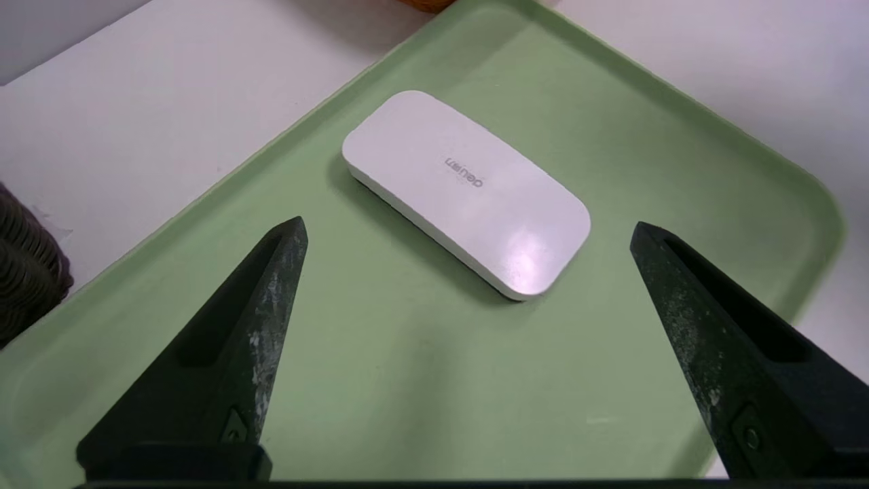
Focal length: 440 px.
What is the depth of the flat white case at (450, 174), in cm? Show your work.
Physical span: about 12.9 cm
Opposite edges: (372, 113), (566, 266)
Apparent span = sqrt((566 - 372)^2 + (266 - 113)^2) = 247 px
Depth = focal length * physical span / apparent span = 440 * 12.9 / 247 = 23.0 cm
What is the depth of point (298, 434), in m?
0.199
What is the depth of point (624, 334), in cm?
21.9
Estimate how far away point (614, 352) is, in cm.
21.5
